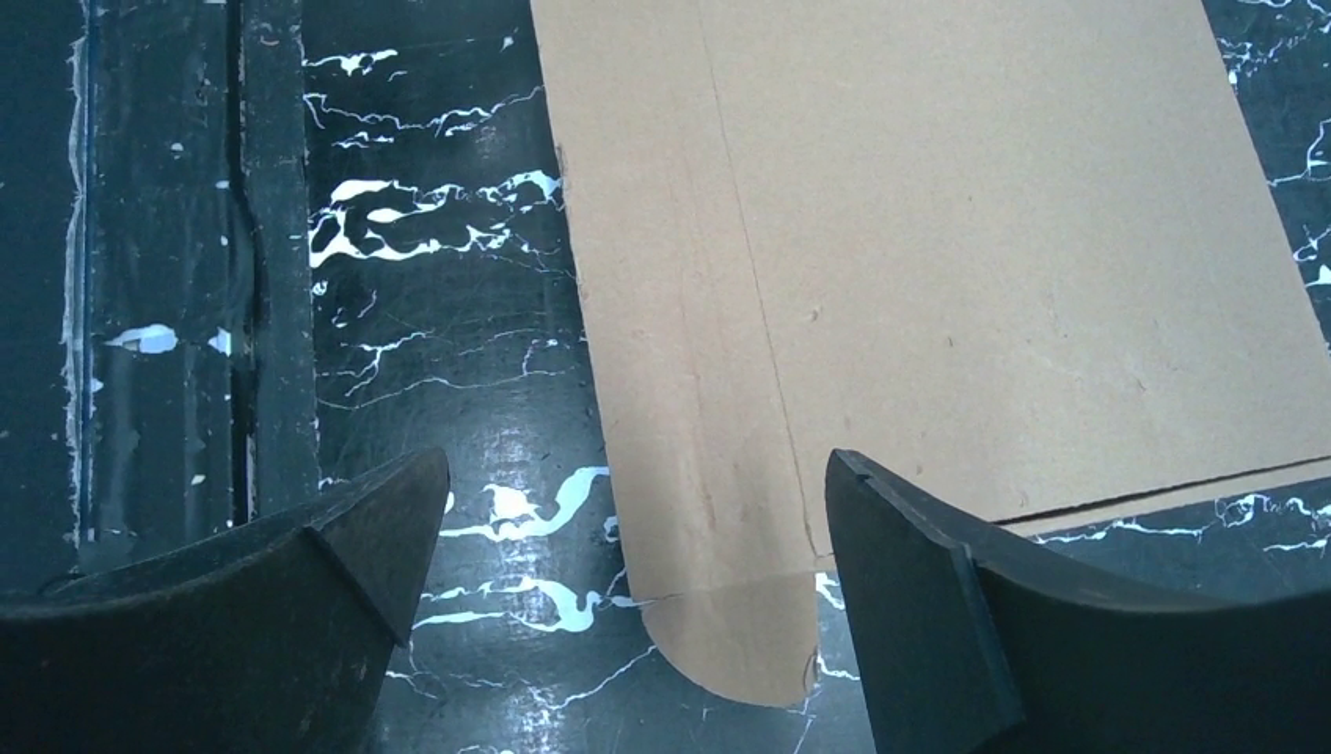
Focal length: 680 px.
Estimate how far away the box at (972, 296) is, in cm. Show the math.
True size ≈ 24.0 cm
Edge pixels: (592, 364), (1286, 241)
Size in pixels = √((1286 − 592)² + (364 − 241)²) = 705 px
Depth = focal length × true size ÷ size in pixels = 680 × 24.0 ÷ 705 = 23.1 cm
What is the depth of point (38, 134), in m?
0.310
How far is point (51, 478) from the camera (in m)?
0.284
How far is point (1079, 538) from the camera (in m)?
0.274
